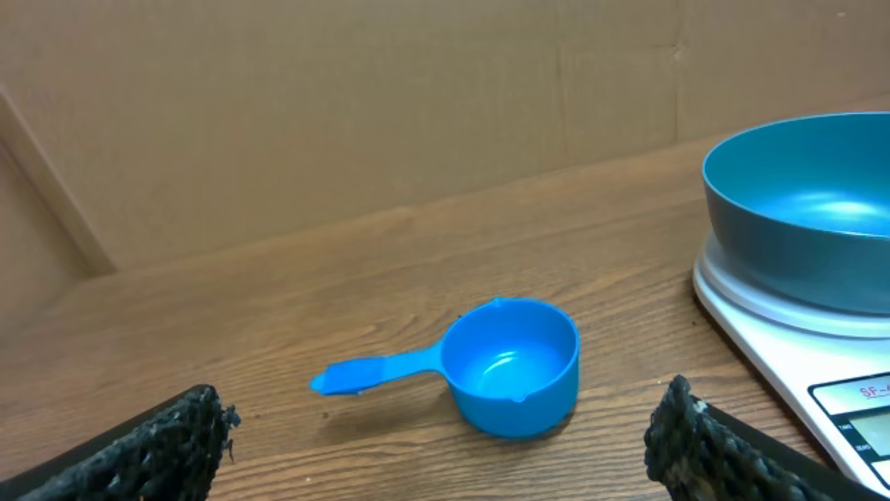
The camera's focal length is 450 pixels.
1. For the part of the bright blue bowl @ 814,196 to be deleted by the crop, which half of the frame should be trimmed off, right or left?
right
2. Placing a thin print of this photo face down on a lightbox and looking down through the paper, which side would the white scale @ 821,363 appear on: left or right?
left
